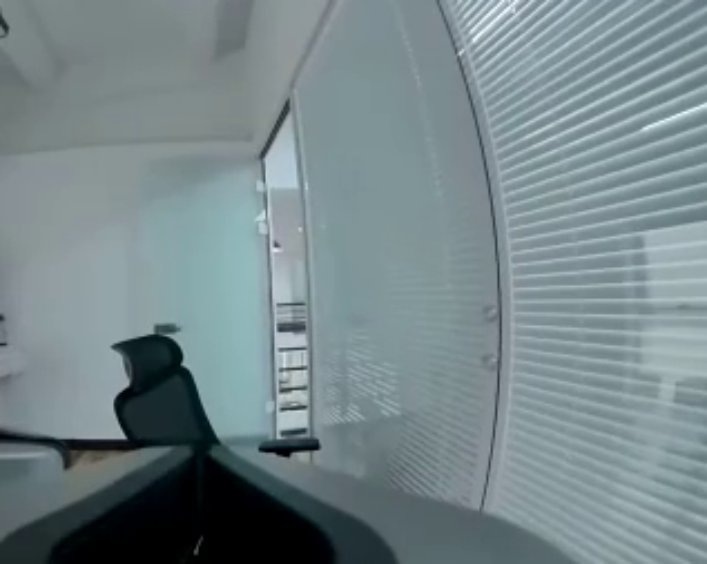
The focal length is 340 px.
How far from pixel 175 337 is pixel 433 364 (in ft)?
6.972

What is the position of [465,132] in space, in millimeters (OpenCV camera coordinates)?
(270, -334, 789)

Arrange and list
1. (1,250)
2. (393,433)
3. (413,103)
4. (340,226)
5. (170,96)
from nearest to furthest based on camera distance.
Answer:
(413,103), (393,433), (340,226), (1,250), (170,96)

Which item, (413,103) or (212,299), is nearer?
(413,103)

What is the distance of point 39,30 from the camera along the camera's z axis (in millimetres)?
1507

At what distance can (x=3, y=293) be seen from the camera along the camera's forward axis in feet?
5.508

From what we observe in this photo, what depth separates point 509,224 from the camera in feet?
2.342

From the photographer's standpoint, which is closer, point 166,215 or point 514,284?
point 514,284

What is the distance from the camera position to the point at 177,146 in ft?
7.981

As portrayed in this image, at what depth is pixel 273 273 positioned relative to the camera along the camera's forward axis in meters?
2.711

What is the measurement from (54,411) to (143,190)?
2011 millimetres

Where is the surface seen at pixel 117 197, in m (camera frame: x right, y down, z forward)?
(-1.814, -0.715, 2.177)

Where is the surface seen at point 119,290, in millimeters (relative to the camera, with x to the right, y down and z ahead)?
(-1765, 67, 2156)

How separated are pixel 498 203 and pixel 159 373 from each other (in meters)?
1.158

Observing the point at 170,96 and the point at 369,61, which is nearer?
the point at 369,61

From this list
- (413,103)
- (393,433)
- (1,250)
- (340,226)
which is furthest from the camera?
(1,250)

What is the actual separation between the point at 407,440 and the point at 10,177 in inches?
129.85

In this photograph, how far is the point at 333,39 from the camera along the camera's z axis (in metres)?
1.289

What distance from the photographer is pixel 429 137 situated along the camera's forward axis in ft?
2.959

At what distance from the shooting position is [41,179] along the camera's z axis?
1874 millimetres

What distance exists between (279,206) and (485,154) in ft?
7.384

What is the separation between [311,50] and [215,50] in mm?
1793

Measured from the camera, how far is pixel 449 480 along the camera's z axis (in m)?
0.846
